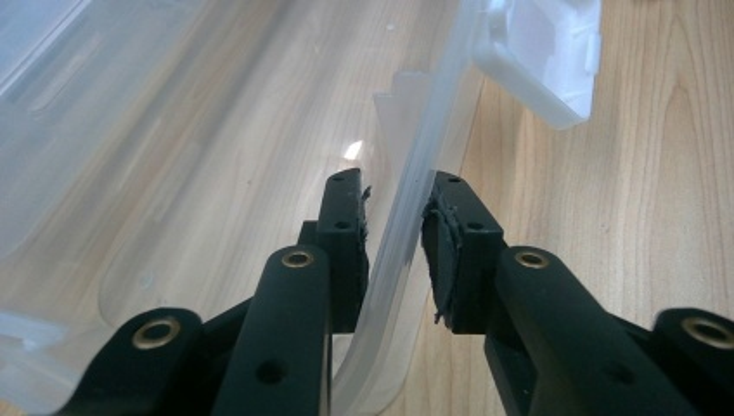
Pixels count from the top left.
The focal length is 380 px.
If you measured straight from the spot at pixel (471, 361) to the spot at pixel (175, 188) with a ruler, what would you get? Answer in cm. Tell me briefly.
~19.4 cm
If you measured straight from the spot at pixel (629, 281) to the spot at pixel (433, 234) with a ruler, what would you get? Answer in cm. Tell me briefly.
~11.4 cm
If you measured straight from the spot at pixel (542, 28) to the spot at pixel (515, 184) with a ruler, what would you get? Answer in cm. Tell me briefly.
~7.4 cm
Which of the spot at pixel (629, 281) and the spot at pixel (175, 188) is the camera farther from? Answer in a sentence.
The spot at pixel (175, 188) is further away.
